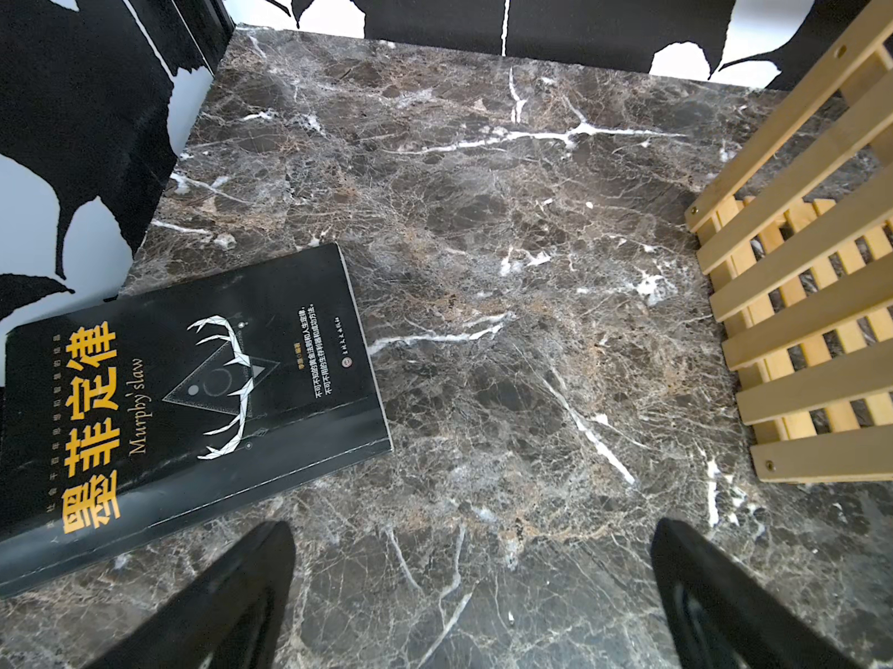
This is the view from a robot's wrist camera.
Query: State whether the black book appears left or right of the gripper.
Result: Left, as far as I can tell.
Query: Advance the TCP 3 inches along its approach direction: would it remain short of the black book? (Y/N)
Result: Y
